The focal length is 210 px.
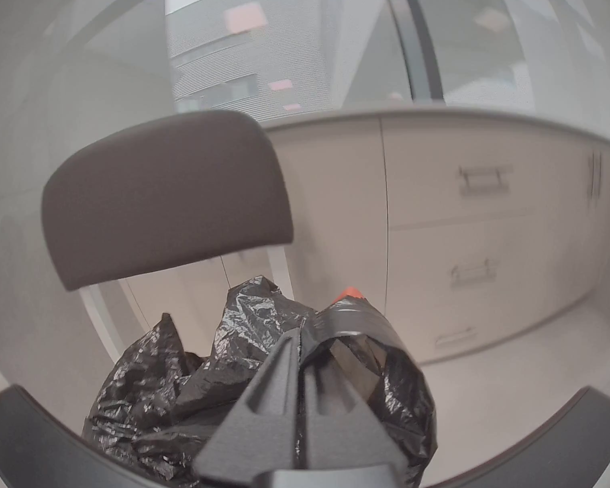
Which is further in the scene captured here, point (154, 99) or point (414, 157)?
point (154, 99)

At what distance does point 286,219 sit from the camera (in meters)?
0.279

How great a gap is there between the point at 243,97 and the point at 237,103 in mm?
47

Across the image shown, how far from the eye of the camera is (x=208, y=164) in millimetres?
230

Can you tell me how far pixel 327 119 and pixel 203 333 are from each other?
25.80 inches

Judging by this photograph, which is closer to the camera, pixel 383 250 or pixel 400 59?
pixel 383 250

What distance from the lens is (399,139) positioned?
346mm

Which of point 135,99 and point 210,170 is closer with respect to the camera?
point 210,170

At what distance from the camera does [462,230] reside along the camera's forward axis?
15.92 inches

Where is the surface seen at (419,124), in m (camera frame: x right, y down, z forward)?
(0.224, -0.226, 0.331)

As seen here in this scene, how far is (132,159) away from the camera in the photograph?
199 mm

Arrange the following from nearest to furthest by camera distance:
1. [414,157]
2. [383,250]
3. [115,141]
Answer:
[115,141], [414,157], [383,250]

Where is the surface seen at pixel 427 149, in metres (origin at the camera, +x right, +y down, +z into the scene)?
(0.242, -0.182, 0.348)

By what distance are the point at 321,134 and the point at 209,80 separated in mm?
851

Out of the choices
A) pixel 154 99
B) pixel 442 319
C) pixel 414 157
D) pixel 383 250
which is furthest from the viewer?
pixel 154 99

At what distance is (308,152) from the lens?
14.52 inches

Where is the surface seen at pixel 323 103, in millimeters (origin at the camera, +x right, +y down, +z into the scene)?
(84, -610, 779)

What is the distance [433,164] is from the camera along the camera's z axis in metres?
0.357

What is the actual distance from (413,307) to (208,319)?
0.556 metres

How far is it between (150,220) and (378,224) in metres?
0.399

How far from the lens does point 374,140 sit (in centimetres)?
35.2

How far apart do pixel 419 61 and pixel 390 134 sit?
68.1 cm

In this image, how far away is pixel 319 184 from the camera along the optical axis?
0.391m
